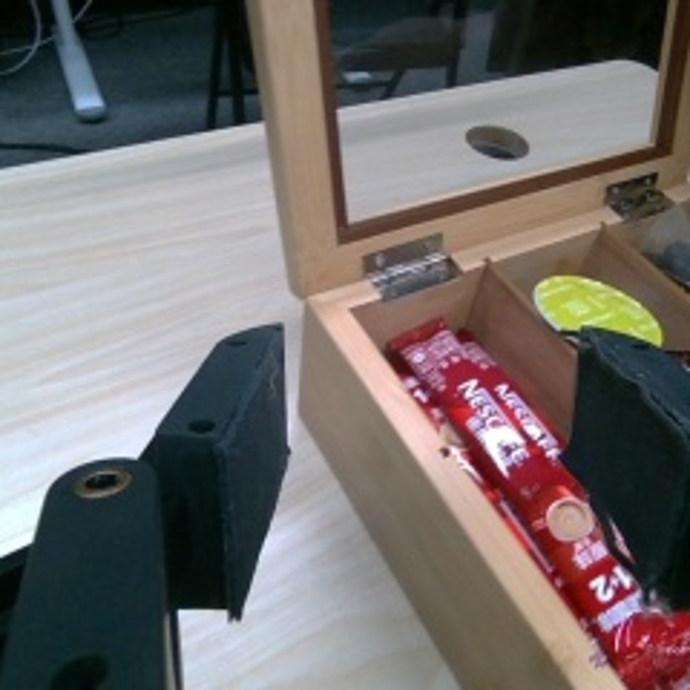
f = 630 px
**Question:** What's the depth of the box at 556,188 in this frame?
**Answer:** About 28.2 centimeters from the camera.

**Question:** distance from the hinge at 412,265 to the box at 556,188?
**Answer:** That's roughly 8.2 centimeters.

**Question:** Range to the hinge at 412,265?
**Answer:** I'd say 25.4 centimeters.

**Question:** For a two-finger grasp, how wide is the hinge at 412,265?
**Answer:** Close to 2.0 centimeters.

